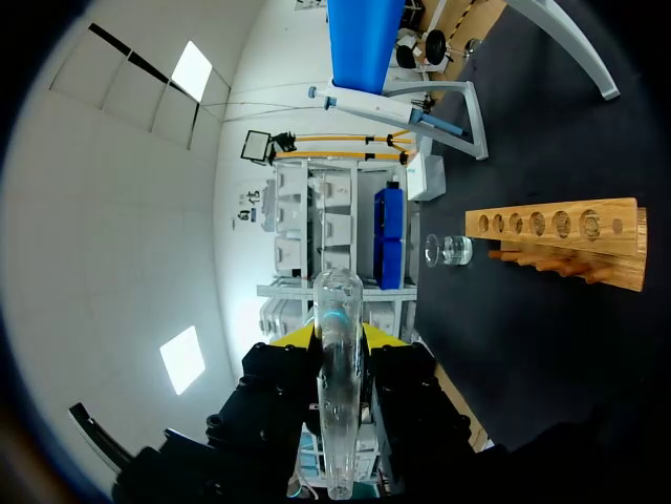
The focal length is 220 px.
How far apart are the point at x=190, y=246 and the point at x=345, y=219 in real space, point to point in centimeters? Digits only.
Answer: 169
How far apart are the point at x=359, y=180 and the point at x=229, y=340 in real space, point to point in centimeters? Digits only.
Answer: 267
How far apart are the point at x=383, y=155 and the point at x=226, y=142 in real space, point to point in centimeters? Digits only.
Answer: 200
